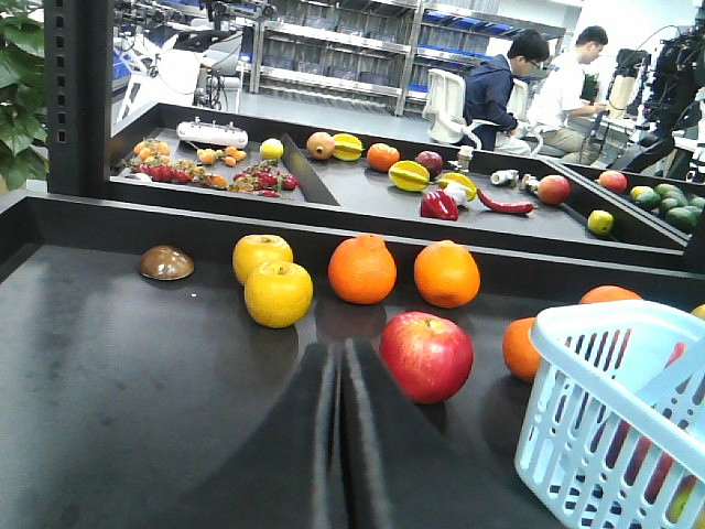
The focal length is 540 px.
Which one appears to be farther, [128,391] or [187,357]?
[187,357]

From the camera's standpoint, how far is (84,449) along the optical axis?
1.433 feet

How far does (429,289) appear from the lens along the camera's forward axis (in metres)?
0.771

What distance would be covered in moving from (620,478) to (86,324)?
0.525 m

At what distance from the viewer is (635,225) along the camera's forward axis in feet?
4.054

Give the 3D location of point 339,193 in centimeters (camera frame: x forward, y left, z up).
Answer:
(124.7, 0.3, 11.0)

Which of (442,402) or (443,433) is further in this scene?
(442,402)

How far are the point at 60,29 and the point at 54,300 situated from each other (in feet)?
1.115

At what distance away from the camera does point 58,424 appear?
45.5 cm

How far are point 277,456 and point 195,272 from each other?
2.351ft

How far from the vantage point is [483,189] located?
1.511 metres

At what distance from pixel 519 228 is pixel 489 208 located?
0.117 m

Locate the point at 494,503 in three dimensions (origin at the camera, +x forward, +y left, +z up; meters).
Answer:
(0.064, -0.018, -0.030)

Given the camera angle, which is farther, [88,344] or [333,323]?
[333,323]

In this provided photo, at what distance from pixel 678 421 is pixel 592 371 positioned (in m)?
0.202

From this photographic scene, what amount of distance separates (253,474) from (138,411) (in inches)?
18.38

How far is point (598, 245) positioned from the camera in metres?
0.994

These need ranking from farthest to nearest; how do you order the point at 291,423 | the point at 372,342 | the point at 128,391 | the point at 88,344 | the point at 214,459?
the point at 372,342, the point at 88,344, the point at 128,391, the point at 214,459, the point at 291,423

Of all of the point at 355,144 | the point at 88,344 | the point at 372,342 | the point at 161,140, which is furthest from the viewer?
the point at 355,144

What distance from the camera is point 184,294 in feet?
2.300

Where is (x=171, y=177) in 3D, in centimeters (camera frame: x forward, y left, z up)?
(111.0, 34.4, 12.9)

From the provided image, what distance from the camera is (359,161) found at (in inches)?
61.99

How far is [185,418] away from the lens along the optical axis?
49.1 centimetres
